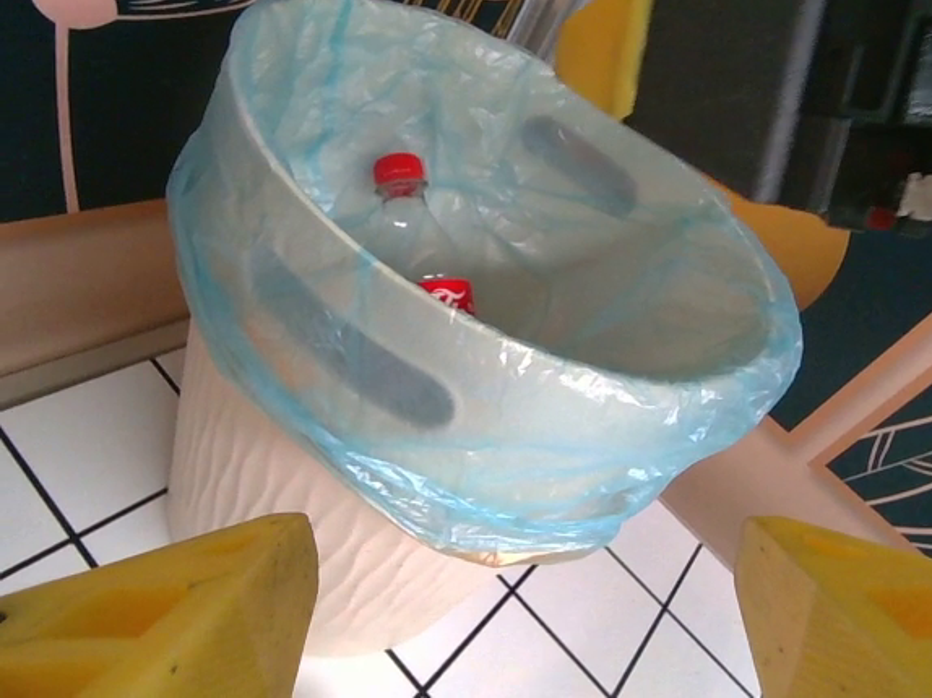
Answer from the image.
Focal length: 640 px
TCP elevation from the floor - 33.4 cm
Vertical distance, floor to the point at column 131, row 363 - 0.0 cm
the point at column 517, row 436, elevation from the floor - 26.9 cm
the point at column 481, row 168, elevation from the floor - 23.6 cm
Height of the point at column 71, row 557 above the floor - 0.0 cm
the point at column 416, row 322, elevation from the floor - 29.2 cm
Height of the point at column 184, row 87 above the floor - 19.8 cm
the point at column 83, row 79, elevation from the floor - 20.3 cm
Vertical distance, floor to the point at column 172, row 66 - 21.1 cm
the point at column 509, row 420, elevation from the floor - 27.4 cm
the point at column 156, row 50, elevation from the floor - 22.1 cm
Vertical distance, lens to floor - 41.0 cm
